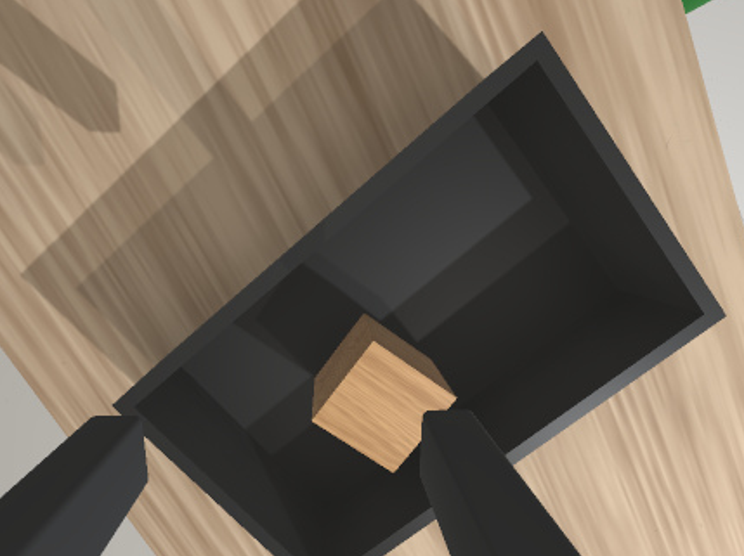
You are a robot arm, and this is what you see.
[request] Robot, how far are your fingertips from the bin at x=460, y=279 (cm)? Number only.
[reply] 13.4
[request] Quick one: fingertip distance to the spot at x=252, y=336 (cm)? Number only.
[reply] 10.9
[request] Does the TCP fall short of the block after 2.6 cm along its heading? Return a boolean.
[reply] True
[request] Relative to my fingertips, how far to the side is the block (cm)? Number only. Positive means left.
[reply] -3.4
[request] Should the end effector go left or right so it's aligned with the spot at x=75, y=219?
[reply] left
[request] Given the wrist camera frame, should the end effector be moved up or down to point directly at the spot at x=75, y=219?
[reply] up
